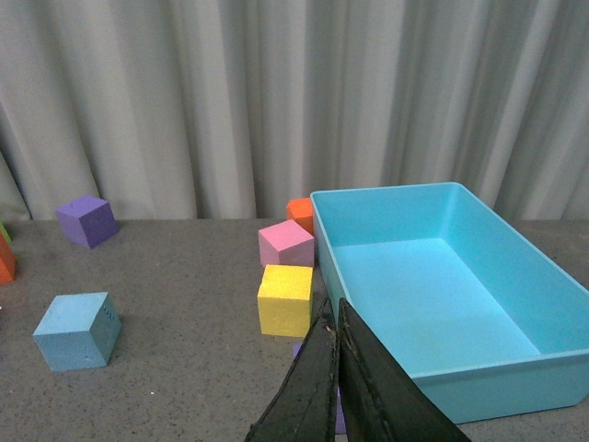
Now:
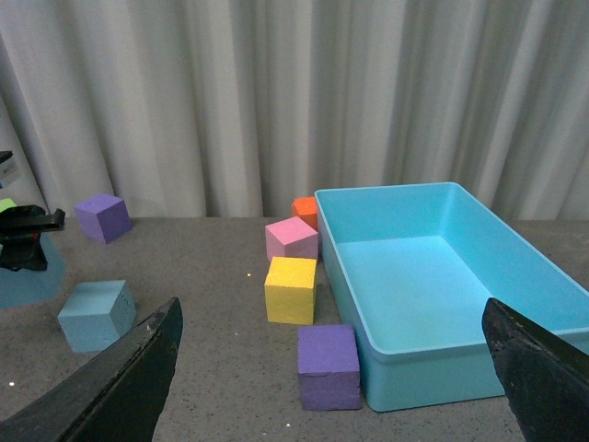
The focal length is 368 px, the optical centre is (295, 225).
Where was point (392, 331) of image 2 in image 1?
[393, 343]
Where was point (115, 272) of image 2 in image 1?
[99, 279]
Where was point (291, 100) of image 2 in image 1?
[284, 96]
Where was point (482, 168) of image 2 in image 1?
[485, 167]
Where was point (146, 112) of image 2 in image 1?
[131, 109]
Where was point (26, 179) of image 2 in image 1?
[4, 179]
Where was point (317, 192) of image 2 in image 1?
[312, 194]
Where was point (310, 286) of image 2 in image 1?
[306, 298]
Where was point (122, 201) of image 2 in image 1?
[107, 203]
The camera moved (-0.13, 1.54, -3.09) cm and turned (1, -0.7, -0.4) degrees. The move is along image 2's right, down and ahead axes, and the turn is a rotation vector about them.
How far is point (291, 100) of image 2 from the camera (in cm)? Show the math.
Match in image 1: (284, 96)
Lens distortion: small
Corrected for the turn = (284, 96) rotated by (-1, 0.7, 0.4) degrees = (289, 103)
Parallax in y = 103 − 100 = 3 px, too small to triangulate
Depth ≈ 64.4 cm
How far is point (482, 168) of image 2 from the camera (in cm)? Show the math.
Match in image 1: (485, 167)
Lens distortion: small
Corrected for the turn = (485, 167) rotated by (-1, 0.7, 0.4) degrees = (491, 175)
Parallax in x = 491 − 482 = 9 px, too small to triangulate
Depth ≈ 67.4 cm
